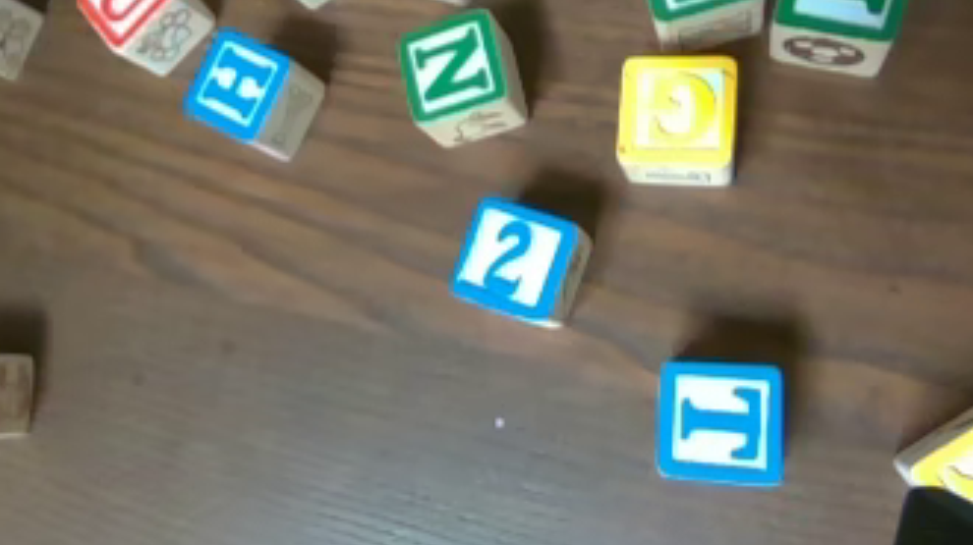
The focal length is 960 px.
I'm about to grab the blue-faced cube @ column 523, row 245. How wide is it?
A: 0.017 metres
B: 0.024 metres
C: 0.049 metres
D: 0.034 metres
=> D
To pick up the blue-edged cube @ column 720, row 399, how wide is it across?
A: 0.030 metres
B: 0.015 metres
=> A
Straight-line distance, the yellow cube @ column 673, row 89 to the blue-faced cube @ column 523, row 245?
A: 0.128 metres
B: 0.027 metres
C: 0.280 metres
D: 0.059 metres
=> D
